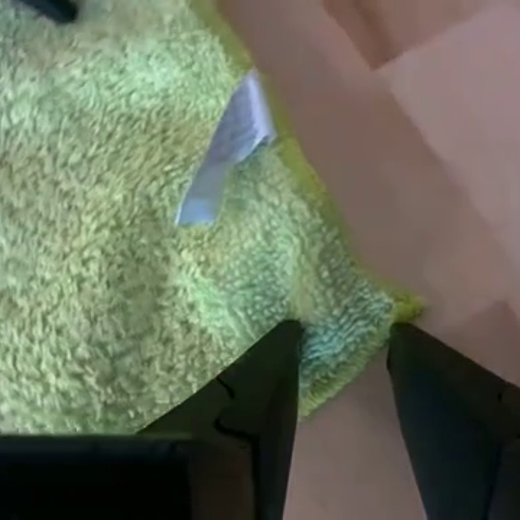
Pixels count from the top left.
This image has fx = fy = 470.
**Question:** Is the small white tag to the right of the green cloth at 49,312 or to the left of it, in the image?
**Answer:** right

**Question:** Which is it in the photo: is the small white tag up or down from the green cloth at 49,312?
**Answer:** up

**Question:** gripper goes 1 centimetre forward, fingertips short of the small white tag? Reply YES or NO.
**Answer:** YES.

